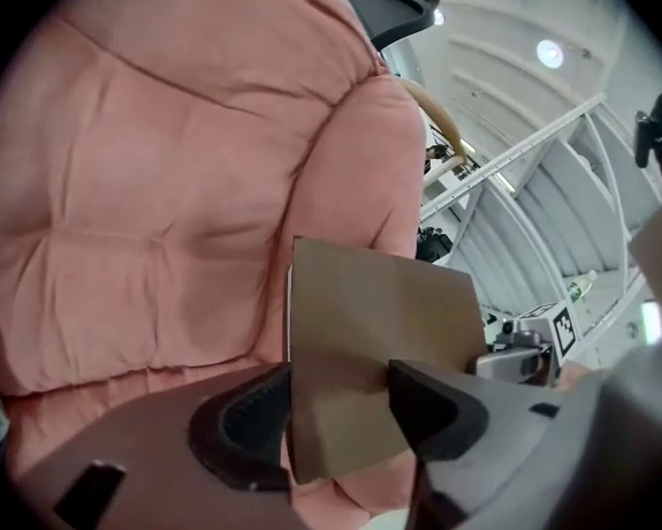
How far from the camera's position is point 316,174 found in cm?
20.1

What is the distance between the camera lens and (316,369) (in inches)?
3.44

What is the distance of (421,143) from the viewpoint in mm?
231

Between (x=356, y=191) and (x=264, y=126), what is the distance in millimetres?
125

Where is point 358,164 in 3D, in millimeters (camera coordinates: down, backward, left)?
(-124, -196, -33)

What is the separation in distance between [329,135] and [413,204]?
146mm

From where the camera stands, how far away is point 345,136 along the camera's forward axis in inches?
7.45

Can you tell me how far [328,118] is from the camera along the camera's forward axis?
18.6cm

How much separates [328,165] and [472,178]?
473 mm

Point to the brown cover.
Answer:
(372, 324)

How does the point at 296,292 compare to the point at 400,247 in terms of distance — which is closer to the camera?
the point at 296,292

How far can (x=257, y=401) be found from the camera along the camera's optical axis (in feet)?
0.183

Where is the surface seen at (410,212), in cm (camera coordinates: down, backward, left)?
(-7.4, -22.5, -11.0)

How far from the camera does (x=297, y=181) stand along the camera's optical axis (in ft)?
0.684

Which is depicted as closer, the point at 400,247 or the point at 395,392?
the point at 395,392

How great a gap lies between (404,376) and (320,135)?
25.7 cm

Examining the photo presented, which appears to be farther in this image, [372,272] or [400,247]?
[400,247]

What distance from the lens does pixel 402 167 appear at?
0.211m
